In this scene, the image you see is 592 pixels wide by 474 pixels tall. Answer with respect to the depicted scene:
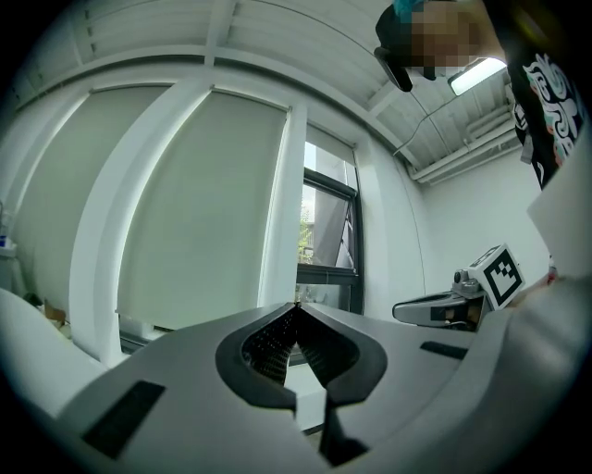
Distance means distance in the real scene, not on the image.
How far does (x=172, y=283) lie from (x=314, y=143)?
163.7 cm

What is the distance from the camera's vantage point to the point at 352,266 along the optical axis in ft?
4.174

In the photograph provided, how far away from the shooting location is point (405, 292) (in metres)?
1.084

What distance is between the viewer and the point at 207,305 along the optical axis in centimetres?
64.1

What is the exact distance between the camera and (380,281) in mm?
1041

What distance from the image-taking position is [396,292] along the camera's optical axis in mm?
1013

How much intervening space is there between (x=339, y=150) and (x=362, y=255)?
1.183 m

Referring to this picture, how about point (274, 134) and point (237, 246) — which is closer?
point (237, 246)

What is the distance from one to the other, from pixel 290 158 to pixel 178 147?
31.35 inches

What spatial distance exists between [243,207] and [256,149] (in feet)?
1.621

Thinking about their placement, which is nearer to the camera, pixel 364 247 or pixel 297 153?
pixel 297 153

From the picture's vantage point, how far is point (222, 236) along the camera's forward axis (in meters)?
0.747

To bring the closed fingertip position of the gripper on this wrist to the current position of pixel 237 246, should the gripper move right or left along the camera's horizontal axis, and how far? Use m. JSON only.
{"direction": "left", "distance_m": 0.348}

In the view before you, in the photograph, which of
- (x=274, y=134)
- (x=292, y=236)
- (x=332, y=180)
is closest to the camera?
(x=292, y=236)

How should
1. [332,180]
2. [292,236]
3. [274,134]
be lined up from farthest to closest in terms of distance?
[332,180], [274,134], [292,236]

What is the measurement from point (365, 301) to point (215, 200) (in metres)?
1.423

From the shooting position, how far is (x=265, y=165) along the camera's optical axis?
947mm

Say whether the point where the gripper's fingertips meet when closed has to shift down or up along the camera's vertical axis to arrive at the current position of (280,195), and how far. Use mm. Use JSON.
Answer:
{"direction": "up", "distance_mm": 283}

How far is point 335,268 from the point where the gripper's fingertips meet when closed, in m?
1.097

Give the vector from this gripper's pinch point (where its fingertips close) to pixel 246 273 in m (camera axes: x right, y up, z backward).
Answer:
(-0.293, -0.164, -0.656)

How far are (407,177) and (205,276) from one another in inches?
105.76

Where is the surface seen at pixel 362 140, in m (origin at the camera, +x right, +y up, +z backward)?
(0.821, 1.191, -1.435)

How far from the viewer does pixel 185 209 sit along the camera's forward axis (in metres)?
0.676

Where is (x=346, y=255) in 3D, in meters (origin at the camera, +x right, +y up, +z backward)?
(0.518, -0.195, -1.377)

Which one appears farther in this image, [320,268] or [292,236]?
[320,268]

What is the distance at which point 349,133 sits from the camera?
139.3 cm

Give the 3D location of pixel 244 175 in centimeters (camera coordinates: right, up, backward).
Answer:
(-34.6, 41.0, -86.6)
